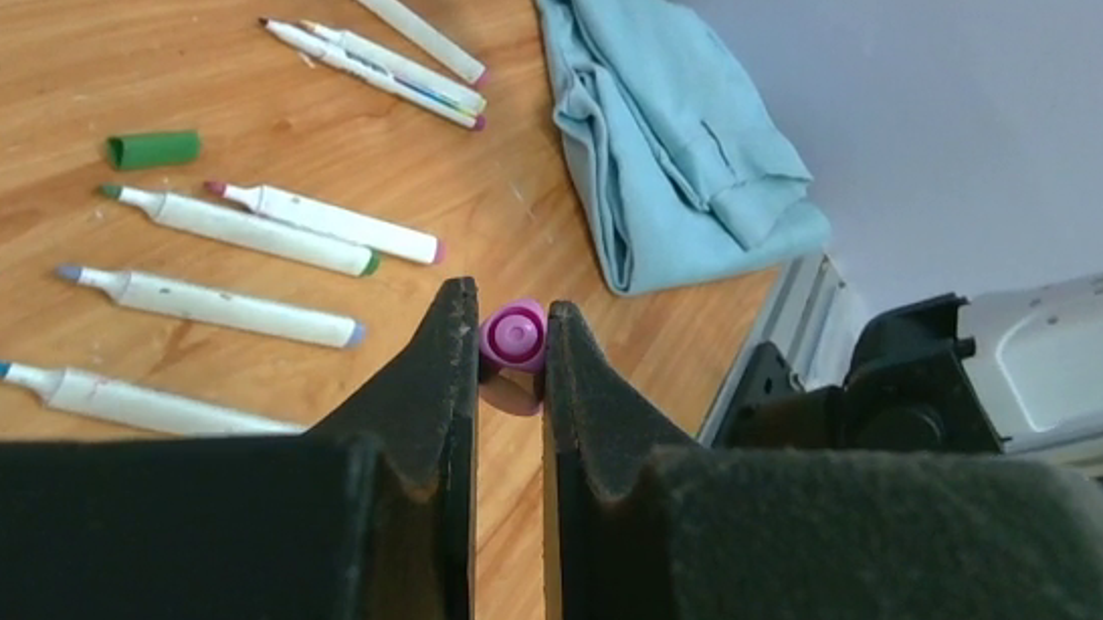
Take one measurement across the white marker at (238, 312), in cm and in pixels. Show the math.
Real size ≈ 11.1 cm
Edges: (59, 273), (363, 339)
Size in pixels = √((363 − 59)² + (339 − 273)²) = 311 px
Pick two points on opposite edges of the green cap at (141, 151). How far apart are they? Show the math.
Real size ≈ 3.1 cm
Edges: (110, 153), (201, 148)
Size in pixels = √((201 − 110)² + (153 − 148)²) = 91 px
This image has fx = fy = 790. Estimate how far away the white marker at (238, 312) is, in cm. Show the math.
Depth = focal length × real size ÷ size in pixels = 790 × 11.1 ÷ 311 = 28.2 cm
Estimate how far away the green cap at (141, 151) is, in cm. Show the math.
Depth = focal length × real size ÷ size in pixels = 790 × 3.1 ÷ 91 = 26.9 cm
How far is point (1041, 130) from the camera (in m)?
0.62
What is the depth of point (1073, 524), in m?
0.03
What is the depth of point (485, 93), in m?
0.46
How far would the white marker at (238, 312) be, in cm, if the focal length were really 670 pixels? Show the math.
Depth = focal length × real size ÷ size in pixels = 670 × 11.1 ÷ 311 = 23.9 cm
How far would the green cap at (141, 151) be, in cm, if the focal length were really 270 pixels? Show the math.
Depth = focal length × real size ÷ size in pixels = 270 × 3.1 ÷ 91 = 9.2 cm
